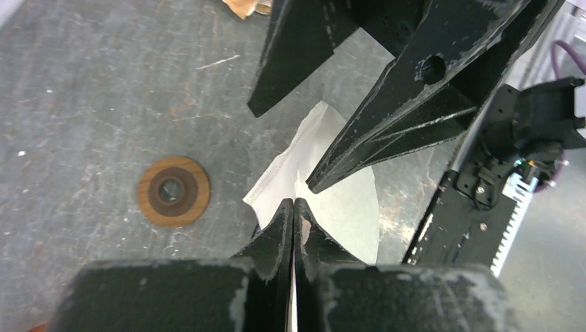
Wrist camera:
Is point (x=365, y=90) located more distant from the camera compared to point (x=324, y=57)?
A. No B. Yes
B
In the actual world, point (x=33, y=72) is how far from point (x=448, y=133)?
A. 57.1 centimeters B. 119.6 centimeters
A
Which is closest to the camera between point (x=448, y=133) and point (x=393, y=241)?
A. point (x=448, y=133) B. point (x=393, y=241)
A
